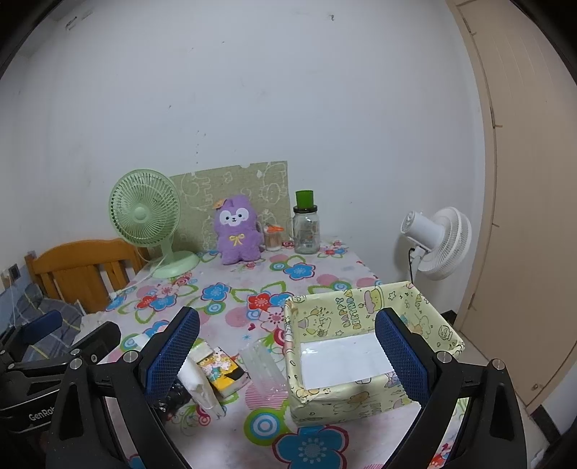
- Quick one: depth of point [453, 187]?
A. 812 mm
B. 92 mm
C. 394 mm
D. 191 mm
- A
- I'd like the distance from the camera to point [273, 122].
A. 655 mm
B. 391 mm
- A
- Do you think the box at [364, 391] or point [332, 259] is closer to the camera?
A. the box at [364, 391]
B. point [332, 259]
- A
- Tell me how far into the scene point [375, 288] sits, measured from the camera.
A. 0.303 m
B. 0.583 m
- A
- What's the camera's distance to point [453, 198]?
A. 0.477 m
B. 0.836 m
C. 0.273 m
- B
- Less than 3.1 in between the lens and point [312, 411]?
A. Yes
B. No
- B
